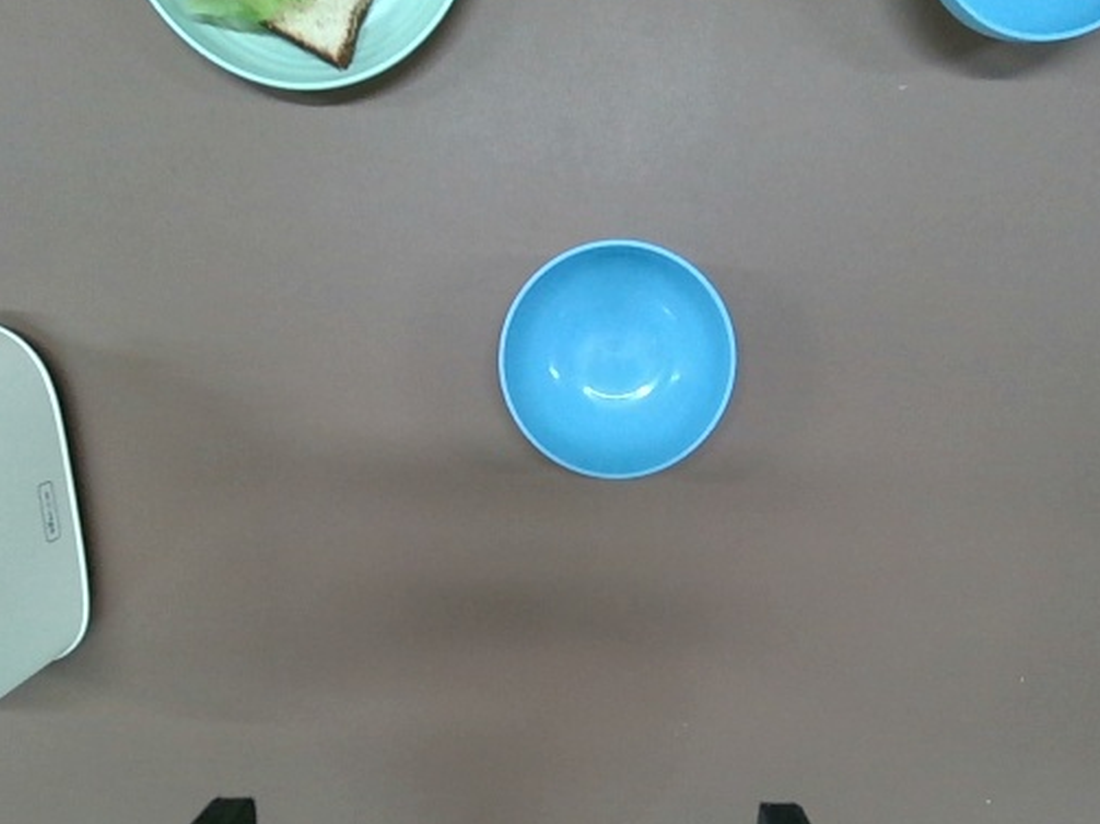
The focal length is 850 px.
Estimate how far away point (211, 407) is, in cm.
54.6
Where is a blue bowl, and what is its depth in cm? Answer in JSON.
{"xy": [617, 348], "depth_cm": 52.2}
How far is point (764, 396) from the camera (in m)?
0.538
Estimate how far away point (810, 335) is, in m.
0.527
